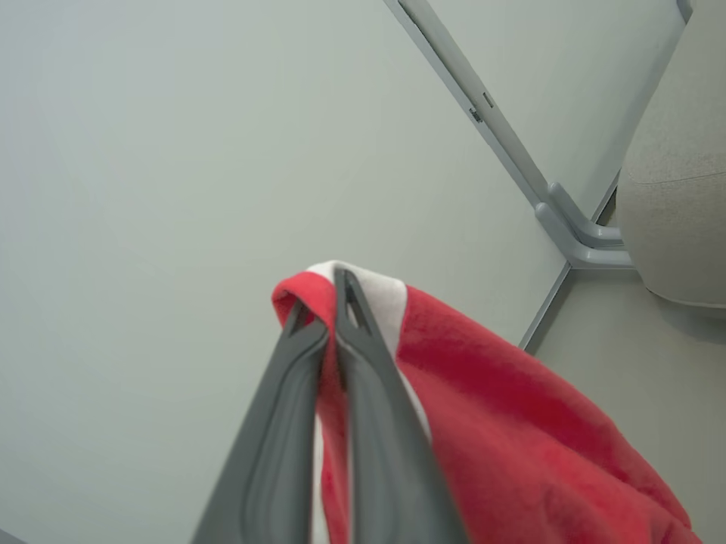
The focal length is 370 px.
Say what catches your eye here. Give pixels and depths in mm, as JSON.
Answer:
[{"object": "seat", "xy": [705, 190], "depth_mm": 469}]

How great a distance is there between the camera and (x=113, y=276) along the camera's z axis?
402 mm

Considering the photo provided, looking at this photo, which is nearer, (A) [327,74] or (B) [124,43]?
(B) [124,43]

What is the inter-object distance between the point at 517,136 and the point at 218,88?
1.916ft

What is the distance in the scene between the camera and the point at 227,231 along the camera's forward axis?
0.48 metres

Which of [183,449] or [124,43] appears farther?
[183,449]

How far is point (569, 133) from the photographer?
84.0 cm

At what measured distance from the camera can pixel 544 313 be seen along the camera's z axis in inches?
31.98

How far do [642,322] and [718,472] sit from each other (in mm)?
274

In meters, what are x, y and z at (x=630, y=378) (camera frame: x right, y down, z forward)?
(0.445, 0.179, 0.665)

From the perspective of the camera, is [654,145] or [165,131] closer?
[165,131]

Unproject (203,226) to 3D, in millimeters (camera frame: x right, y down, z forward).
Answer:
(-204, -59, 457)

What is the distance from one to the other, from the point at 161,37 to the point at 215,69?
2.77 inches

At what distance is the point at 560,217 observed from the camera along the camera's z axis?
0.82 m

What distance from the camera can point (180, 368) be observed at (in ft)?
1.48

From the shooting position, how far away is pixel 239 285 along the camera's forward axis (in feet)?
1.60

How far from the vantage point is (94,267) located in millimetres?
389

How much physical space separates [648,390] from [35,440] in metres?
0.86
